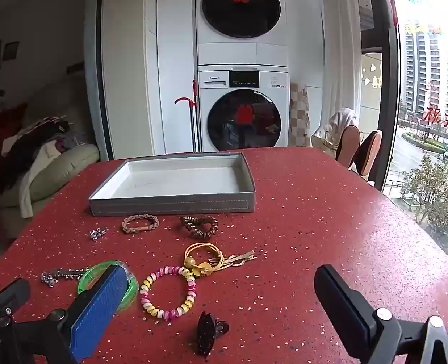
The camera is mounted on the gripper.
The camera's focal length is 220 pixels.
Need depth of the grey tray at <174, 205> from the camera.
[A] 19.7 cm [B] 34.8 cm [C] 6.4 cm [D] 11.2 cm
[B]
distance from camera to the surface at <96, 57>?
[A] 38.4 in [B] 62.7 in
[A]
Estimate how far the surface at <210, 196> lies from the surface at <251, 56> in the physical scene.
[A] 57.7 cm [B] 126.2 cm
[B]
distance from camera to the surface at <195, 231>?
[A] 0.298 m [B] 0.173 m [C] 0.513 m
[A]
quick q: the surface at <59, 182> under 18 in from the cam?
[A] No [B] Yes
[A]
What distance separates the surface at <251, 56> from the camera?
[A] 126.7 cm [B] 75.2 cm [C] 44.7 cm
[A]
